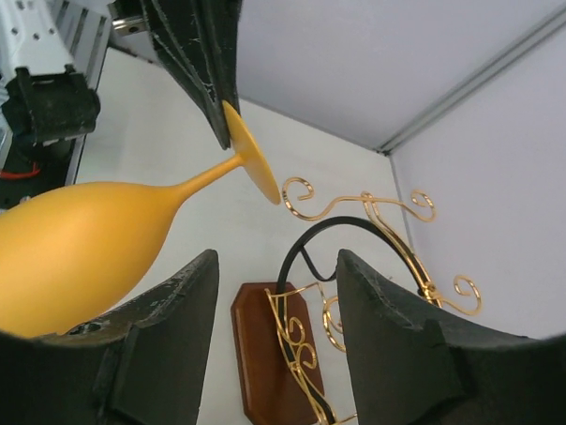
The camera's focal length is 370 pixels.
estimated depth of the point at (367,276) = 4.4 in
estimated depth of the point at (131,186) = 8.2 in
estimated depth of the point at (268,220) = 26.3 in
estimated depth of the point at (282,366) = 21.5 in
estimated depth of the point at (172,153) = 24.3 in
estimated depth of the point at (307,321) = 24.0 in
